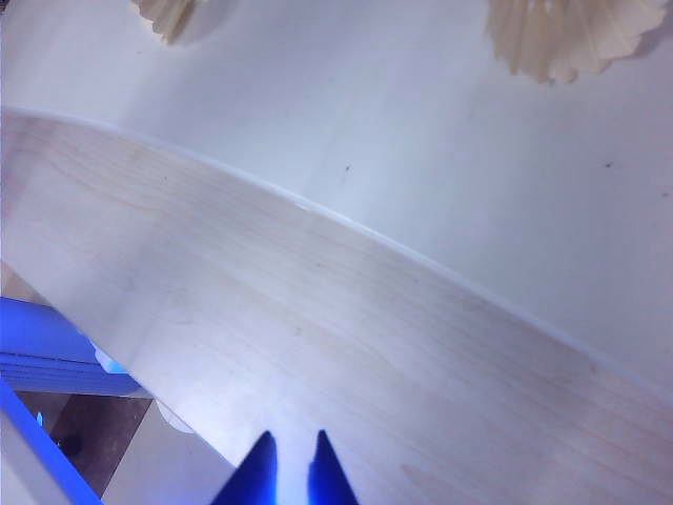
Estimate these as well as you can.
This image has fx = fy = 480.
Prompt: camera to the surface at 133,388 distance pls
Answer in millimetres.
Response: 971 millimetres.

Prompt: How far is the surface at 326,344 from the surface at 258,139 in millimetres?
Response: 122 millimetres.

Prompt: I want to know how far the surface at 40,91 is from the camera. Answer in millimetres.
Response: 401 millimetres.

